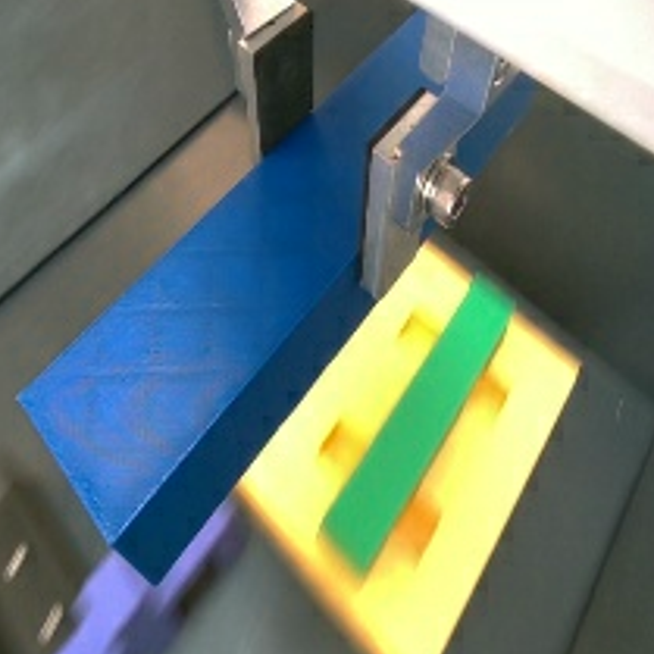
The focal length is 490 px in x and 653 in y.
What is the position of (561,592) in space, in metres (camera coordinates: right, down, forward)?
(0.181, 0.154, 0.386)

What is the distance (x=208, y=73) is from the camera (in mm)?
590

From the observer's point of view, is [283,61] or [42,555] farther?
[42,555]

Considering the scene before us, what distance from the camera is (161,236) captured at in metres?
0.518

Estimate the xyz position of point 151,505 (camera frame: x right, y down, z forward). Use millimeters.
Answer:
(-37, 28, 100)

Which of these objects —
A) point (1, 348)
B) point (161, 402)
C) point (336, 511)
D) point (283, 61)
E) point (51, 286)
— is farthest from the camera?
point (51, 286)

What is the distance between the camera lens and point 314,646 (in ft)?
1.195

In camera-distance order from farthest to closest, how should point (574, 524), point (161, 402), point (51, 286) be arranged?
point (51, 286)
point (574, 524)
point (161, 402)

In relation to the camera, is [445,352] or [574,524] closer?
[445,352]

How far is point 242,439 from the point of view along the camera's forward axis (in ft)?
0.391

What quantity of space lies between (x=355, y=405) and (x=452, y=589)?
11.9 centimetres

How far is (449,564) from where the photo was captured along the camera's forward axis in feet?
1.110

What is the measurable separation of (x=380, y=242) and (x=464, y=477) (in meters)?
0.279

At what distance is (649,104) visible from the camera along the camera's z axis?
5.6 centimetres

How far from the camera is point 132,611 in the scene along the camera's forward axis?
0.279 metres

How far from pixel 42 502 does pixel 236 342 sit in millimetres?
361

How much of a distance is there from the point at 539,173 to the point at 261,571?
0.341 m

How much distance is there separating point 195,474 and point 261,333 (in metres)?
0.029

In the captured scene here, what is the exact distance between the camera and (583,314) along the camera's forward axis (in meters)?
0.454

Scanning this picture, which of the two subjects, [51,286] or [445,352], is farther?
[51,286]

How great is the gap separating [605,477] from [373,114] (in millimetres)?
382

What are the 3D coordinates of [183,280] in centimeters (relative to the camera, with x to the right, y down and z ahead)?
(-3.6, -0.9, 12.2)

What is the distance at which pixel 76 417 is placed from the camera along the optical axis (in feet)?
0.343
